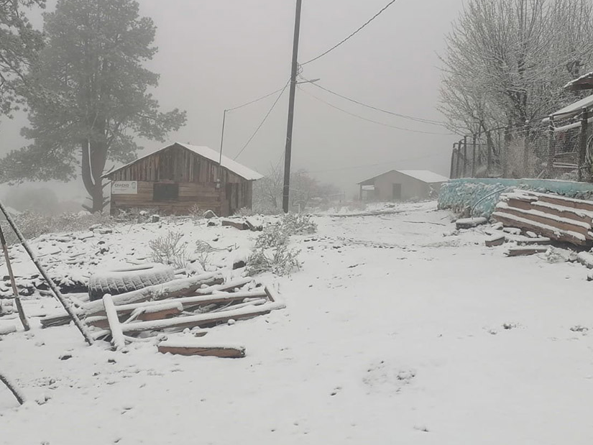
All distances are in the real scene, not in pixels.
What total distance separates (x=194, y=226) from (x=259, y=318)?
32.7 ft

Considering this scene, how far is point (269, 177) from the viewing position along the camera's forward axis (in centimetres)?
5481

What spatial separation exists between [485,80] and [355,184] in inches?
1778

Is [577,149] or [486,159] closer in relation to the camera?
[577,149]

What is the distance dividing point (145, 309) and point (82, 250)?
284 inches

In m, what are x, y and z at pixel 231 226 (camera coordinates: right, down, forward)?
(-2.32, 0.13, 15.73)

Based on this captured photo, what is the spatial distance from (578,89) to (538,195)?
4.62 meters

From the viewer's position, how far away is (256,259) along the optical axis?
969 centimetres

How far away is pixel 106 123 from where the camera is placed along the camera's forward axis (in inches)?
1096

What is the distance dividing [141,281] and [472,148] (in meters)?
18.0

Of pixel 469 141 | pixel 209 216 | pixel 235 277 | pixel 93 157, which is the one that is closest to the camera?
pixel 235 277

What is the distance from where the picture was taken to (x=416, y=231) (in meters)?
14.8

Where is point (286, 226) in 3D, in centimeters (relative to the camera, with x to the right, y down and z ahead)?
(-33, 11, 1370)

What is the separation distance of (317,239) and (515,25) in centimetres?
1504

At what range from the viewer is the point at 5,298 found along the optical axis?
334 inches

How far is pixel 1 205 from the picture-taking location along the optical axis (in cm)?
573

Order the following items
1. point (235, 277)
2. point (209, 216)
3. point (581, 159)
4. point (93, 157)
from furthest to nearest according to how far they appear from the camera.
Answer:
point (93, 157) → point (209, 216) → point (581, 159) → point (235, 277)

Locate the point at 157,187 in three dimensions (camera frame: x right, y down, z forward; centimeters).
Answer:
(-763, -188, 2409)

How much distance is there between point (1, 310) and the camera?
25.2 feet

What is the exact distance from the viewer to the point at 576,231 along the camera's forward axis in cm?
877

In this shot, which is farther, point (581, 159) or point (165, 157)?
point (165, 157)

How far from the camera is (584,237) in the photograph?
27.9 feet

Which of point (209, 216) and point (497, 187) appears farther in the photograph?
point (209, 216)
